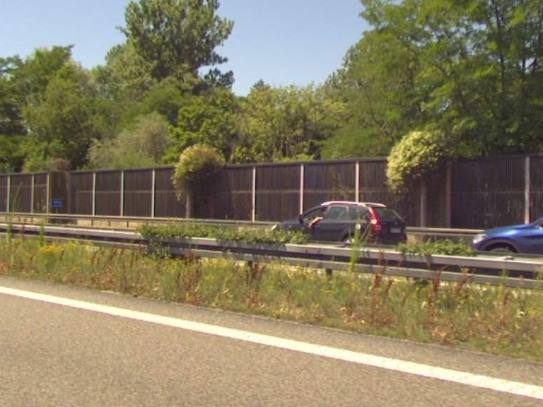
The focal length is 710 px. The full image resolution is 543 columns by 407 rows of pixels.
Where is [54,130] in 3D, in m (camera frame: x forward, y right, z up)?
(62.92, -19.16, 6.31)

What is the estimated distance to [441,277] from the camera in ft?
28.1

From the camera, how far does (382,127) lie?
135ft

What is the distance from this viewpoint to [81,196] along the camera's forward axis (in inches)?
2083

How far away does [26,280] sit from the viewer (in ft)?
39.4

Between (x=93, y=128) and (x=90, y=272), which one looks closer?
(x=90, y=272)

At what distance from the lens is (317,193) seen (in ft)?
119

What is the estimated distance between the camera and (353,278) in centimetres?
993

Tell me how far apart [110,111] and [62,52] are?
8.65 meters

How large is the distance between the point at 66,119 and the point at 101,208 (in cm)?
1456

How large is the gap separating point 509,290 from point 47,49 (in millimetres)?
68423

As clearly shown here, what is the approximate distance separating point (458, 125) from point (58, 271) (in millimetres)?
21275

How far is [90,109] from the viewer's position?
6216 cm

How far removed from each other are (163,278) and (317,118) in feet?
119

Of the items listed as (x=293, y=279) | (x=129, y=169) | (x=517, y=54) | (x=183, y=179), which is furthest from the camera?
(x=129, y=169)

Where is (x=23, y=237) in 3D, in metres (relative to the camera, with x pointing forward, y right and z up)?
(15.67, -5.40, -0.73)

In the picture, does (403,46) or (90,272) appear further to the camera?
(403,46)

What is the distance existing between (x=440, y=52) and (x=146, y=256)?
22.4 meters

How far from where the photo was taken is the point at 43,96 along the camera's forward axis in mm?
72220

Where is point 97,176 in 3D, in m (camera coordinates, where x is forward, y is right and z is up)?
(50.86, -12.39, 1.90)

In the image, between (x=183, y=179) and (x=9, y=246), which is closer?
(x=9, y=246)

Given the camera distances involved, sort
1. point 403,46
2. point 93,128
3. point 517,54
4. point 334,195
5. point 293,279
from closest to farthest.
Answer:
point 293,279, point 517,54, point 334,195, point 403,46, point 93,128

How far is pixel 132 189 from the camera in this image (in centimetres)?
4708
